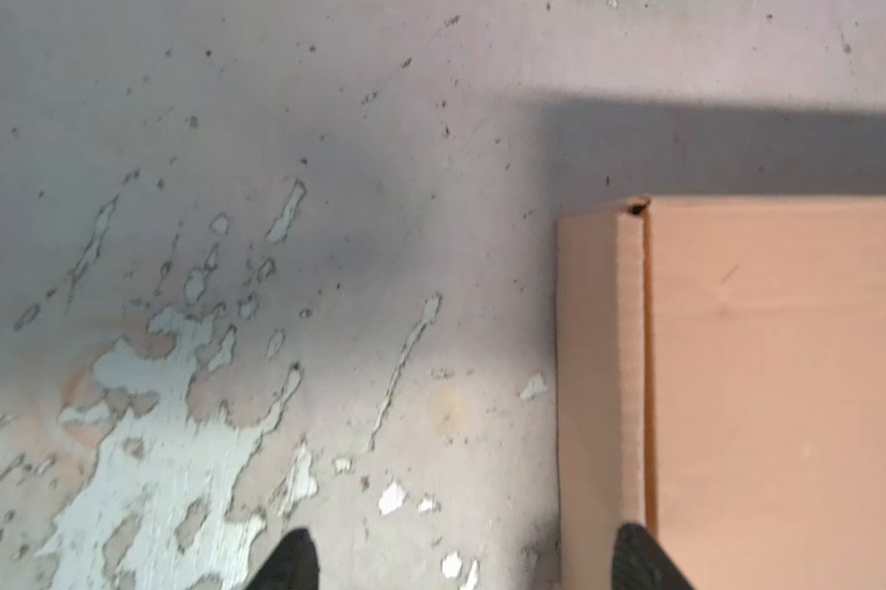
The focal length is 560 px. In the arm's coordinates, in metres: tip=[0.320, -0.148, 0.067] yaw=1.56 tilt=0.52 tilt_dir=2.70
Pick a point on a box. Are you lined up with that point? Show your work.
Box: at (843, 376)
Going straight down, the gripper lands at: (401, 422)
Gap right in the image ≈ 0.102 m
Gap up in the image ≈ 0.017 m
Image right, in the arm's axes = (cos(yaw), sin(yaw)) = (cos(1.56), sin(1.56)) = (0.011, 1.000)
Image up, in the arm's axes = (-sin(yaw), cos(yaw)) = (-1.000, 0.011)
Move = gap right × image right + gap up × image up = 0.102 × (0.011, 1.000) + 0.017 × (-1.000, 0.011) = (-0.016, 0.102) m
New position = tip + move = (0.320, -0.148) + (-0.016, 0.102) = (0.304, -0.046) m
Length of the move = √((-0.016)² + 0.102²) = 0.103 m
Lined up (within 0.02 m)? 0.103 ≥ 0.02, so no
